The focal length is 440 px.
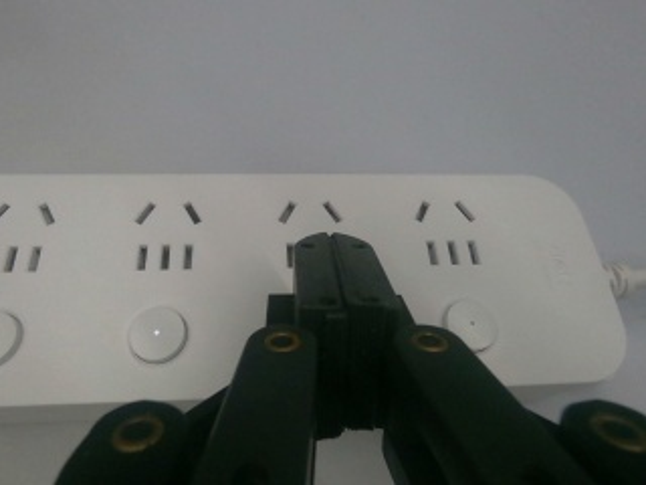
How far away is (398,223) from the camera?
0.448ft

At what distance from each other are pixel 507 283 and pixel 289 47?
147mm

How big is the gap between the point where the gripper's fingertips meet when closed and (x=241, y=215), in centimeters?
3.2

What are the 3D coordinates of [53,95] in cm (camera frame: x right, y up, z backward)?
(-11.5, 6.3, -17.7)

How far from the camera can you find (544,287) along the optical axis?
13.4 centimetres

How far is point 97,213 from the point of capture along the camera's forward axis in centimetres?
12.3

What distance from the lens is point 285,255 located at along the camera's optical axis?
126 mm

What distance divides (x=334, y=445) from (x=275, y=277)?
2.04 inches

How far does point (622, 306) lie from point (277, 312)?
148 mm

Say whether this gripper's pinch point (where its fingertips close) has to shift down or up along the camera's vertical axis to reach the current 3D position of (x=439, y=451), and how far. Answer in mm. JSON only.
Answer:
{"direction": "down", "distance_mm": 20}

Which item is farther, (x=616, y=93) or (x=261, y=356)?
(x=616, y=93)

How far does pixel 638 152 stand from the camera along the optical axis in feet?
0.686

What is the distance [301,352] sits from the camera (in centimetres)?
6.8

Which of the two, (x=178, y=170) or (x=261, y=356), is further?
(x=178, y=170)

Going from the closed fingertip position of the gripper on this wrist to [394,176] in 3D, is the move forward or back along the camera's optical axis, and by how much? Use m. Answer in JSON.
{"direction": "forward", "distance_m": 0.031}

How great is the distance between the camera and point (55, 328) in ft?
0.352

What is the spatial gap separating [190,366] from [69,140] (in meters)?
0.117

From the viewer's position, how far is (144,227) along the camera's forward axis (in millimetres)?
124

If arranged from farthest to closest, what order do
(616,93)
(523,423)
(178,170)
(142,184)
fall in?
(616,93) > (178,170) > (142,184) > (523,423)

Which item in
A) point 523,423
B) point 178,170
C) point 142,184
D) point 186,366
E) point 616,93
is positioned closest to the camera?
point 523,423

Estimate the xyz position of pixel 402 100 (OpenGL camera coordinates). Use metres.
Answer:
(0.036, 0.065, -0.204)

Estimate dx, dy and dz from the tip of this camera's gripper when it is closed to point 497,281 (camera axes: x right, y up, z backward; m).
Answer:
(0.052, -0.005, -0.020)

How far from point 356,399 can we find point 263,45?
0.597 feet

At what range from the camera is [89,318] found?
0.110 metres

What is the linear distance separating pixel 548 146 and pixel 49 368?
208 mm

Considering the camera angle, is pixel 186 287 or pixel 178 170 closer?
pixel 186 287

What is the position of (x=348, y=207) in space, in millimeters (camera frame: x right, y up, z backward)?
(7, 11, -137)
